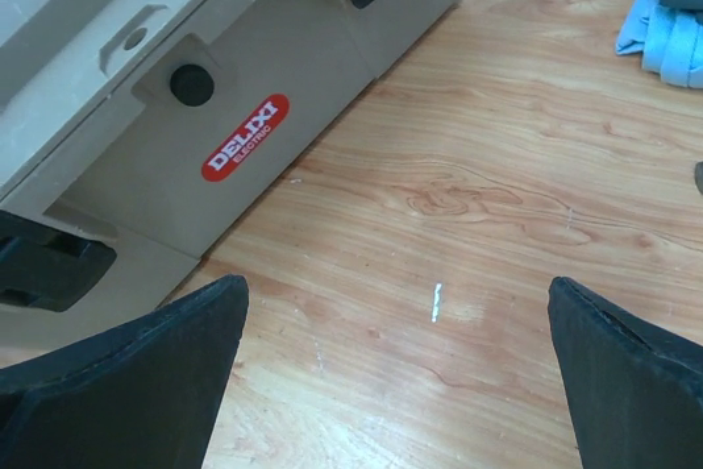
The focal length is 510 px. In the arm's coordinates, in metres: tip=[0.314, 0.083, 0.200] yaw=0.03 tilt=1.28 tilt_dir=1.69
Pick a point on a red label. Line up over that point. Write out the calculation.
Red label: pixel (270, 113)
Spot straight below the gripper: (490, 370)
Error right in the picture ≈ -0.133 m
Error up in the picture ≈ 0.169 m
Picture right, in the arm's axes = (cos(yaw), sin(yaw)) = (cos(0.03), sin(0.03)) = (1.000, 0.030)
Picture up, in the arm's axes = (-sin(yaw), cos(yaw)) = (-0.030, 1.000)
Move = error right · picture right + error up · picture up = -0.133 · (1.000, 0.030) + 0.169 · (-0.030, 1.000) = (-0.138, 0.165) m
Target = tip + move = (0.314, 0.083) + (-0.138, 0.165) = (0.176, 0.248) m
Distance to move = √((-0.138)² + 0.165²) = 0.215 m
Lined up before moving (within 0.02 m)? 0.215 ≥ 0.02, so no
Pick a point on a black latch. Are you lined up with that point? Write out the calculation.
Black latch: pixel (50, 266)
Spot straight below the gripper: (490, 370)
Error right in the picture ≈ -0.217 m
Error up in the picture ≈ 0.046 m
Picture right, in the arm's axes = (cos(yaw), sin(yaw)) = (cos(0.03), sin(0.03)) = (1.000, 0.030)
Picture up, in the arm's axes = (-sin(yaw), cos(yaw)) = (-0.030, 1.000)
Move = error right · picture right + error up · picture up = -0.217 · (1.000, 0.030) + 0.046 · (-0.030, 1.000) = (-0.218, 0.039) m
Target = tip + move = (0.314, 0.083) + (-0.218, 0.039) = (0.096, 0.122) m
Distance to move = √((-0.218)² + 0.039²) = 0.221 m
Lined up (within 0.02 m)? 0.221 ≥ 0.02, so no
